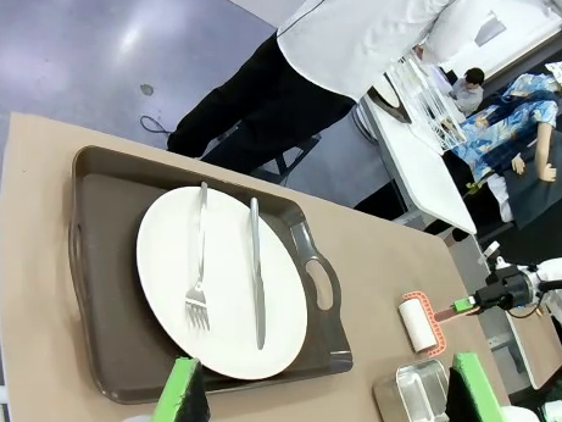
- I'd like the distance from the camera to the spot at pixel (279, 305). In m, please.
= 0.58
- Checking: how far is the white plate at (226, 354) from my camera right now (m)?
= 0.47
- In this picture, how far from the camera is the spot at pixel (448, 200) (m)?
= 1.56
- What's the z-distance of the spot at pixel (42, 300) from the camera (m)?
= 0.37
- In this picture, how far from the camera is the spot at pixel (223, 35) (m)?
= 2.53
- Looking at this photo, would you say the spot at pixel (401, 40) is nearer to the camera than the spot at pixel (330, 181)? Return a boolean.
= true
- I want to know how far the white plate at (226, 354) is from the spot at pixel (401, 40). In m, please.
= 0.87
